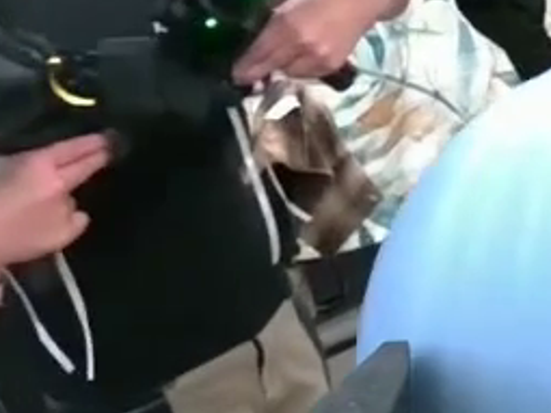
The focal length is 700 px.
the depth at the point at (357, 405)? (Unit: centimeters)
around 7.9 centimeters
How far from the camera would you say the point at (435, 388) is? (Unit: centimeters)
around 9.6 centimeters
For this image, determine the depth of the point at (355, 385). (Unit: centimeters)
around 8.5 centimeters
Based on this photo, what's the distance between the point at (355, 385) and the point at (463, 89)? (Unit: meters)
around 2.255 meters
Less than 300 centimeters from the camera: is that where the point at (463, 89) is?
yes
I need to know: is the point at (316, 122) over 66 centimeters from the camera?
yes
